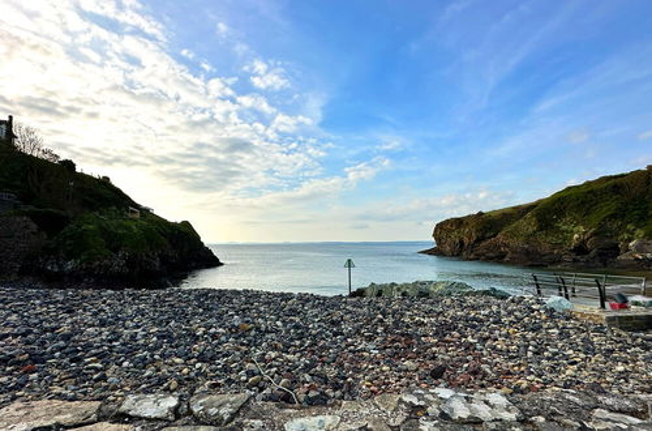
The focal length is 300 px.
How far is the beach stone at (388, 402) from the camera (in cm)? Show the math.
Opposite edges: (374, 400), (399, 400)
Physical span: about 35.5 cm
Apparent span = 399 - 374 = 25 px
Distance from the camera = focal length * physical span / apparent span = 300 * 35.5 / 25 = 426.0 cm
